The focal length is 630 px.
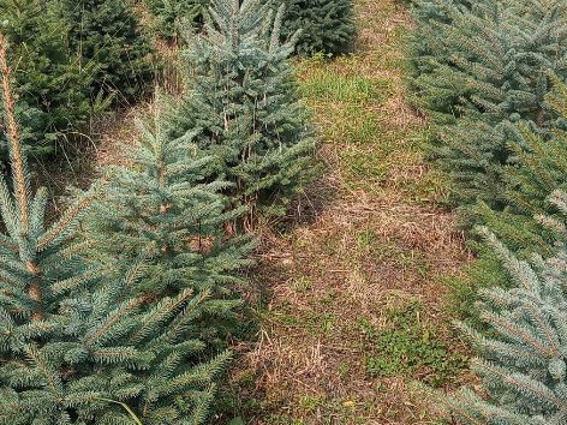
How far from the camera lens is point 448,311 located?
4.93 meters

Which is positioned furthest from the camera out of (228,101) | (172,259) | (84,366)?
(228,101)

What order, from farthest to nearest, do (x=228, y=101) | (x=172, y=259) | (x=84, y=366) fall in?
(x=228, y=101)
(x=172, y=259)
(x=84, y=366)

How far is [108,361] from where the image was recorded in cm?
275

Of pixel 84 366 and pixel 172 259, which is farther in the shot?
pixel 172 259

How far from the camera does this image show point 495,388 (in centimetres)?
296

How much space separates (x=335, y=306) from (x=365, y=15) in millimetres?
8497

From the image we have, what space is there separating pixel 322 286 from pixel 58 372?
2972 millimetres

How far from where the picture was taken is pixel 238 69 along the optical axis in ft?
17.6

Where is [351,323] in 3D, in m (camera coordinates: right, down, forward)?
(0.53, 0.87, 4.95)

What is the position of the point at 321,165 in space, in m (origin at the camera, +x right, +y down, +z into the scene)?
(0.40, -0.51, 6.79)

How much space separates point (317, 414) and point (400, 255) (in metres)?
1.96

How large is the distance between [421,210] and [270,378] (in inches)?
104

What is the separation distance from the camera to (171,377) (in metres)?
3.11

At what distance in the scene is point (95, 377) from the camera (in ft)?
8.77

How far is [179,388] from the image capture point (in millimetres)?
3019

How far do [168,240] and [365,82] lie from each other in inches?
222

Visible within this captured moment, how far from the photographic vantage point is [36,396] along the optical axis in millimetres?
2550

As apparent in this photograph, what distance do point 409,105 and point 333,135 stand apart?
1.38 meters

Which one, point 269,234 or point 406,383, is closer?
point 406,383

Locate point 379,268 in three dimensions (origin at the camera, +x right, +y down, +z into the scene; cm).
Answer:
(83, 49, 555)

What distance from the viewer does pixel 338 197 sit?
21.2ft

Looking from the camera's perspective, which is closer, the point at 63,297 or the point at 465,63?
the point at 63,297
